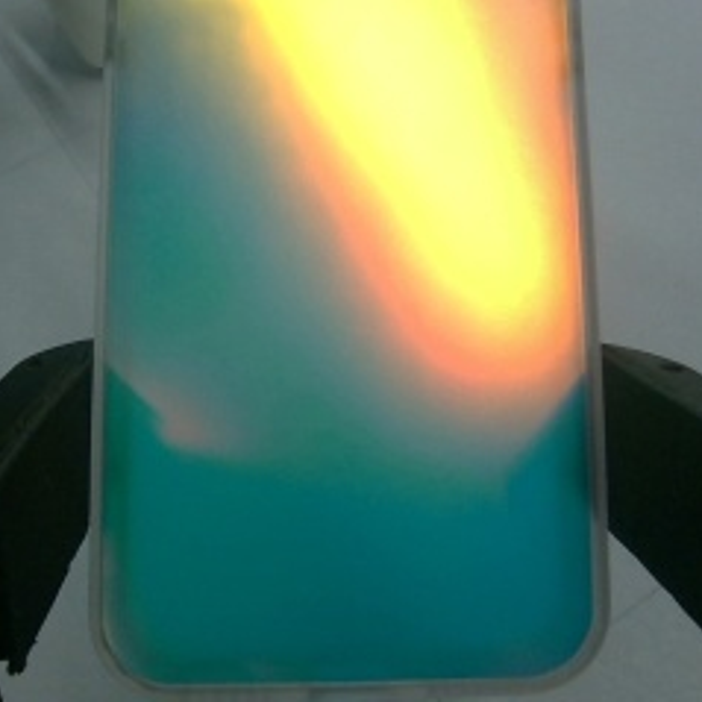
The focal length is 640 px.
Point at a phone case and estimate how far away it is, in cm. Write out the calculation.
Location: (345, 365)
Edges: (95, 345), (597, 345)
Apparent size = 597 − 95 = 502 px
Physical size ≈ 6.5 cm
Depth = focal length × physical size ÷ apparent size = 640 × 6.5 ÷ 502 = 8.3 cm
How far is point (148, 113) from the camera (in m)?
0.085
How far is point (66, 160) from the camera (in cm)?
31.6
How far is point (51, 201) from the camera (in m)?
0.303
